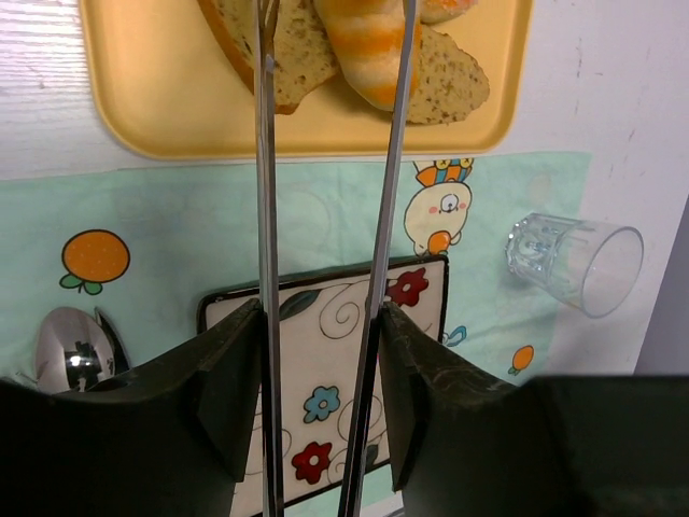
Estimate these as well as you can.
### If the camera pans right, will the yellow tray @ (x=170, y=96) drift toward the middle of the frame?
no

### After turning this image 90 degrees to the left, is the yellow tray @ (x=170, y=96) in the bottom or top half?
bottom

